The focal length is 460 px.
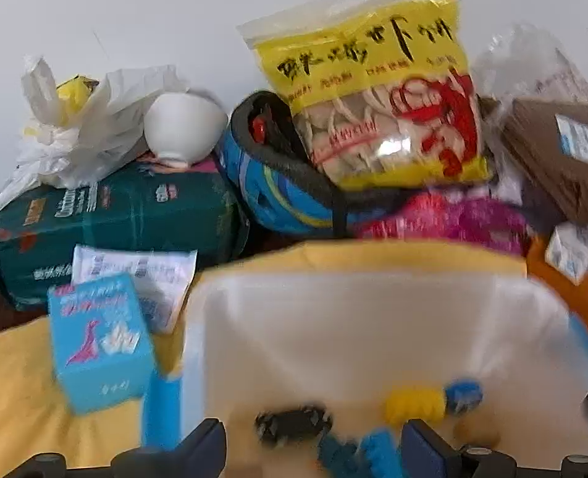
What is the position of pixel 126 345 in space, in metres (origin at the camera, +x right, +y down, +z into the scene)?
(-0.132, 0.080, 0.338)

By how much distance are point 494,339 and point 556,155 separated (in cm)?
25.4

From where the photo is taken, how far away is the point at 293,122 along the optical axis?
568mm

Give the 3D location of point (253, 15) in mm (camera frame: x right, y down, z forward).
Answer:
(-53, -289, 542)

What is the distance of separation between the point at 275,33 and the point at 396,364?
1.412 ft

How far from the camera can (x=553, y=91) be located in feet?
1.963

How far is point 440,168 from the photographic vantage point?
511mm

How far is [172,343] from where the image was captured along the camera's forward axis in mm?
407

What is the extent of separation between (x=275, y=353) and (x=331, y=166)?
10.75 inches

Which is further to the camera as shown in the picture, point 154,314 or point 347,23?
point 347,23

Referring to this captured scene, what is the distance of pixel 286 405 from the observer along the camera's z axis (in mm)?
362

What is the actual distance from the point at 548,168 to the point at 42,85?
49.3 centimetres

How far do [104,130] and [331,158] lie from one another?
0.853ft

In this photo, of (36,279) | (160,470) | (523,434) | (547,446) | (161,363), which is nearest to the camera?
(160,470)

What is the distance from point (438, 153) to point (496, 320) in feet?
0.746

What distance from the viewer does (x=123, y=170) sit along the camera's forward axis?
0.527m

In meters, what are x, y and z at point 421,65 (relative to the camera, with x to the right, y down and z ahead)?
(0.147, -0.211, 0.507)

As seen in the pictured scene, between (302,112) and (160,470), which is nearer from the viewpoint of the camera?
(160,470)

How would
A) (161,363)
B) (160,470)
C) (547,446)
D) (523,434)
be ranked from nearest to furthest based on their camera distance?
(160,470), (547,446), (523,434), (161,363)

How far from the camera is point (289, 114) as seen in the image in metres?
0.570

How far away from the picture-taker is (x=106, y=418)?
343 mm

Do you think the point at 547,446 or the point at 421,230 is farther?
the point at 421,230

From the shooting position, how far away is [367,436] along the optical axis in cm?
33.6
